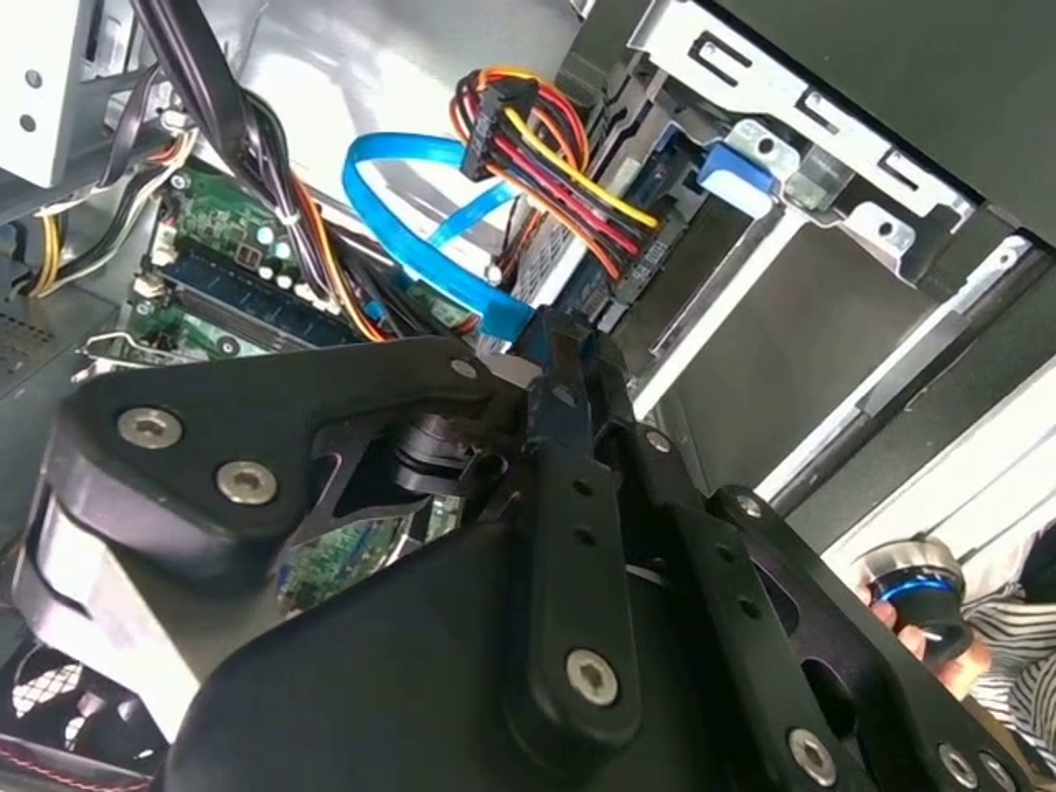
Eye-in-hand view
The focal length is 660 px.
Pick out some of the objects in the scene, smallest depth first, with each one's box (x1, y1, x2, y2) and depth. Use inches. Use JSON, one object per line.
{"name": "metal drive bay bracket", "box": [629, 0, 974, 221], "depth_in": 4.8}
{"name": "metal drive bay bracket", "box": [756, 234, 1031, 502], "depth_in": 6.0}
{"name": "metal drive bay bracket", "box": [630, 206, 808, 419], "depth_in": 6.6}
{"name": "black cable bundle", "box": [97, 64, 160, 190], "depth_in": 8.4}
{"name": "black cable bundle", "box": [330, 226, 457, 338], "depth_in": 10.3}
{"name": "green circuit board", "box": [408, 280, 470, 327], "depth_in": 11.2}
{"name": "black cable bundle", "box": [59, 167, 165, 277], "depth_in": 11.2}
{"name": "black RAM module", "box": [157, 241, 363, 351], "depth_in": 11.6}
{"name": "green circuit board", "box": [172, 167, 299, 276], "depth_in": 11.8}
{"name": "green circuit board", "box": [125, 302, 269, 361], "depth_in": 13.0}
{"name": "green circuit board", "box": [279, 518, 403, 610], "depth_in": 16.7}

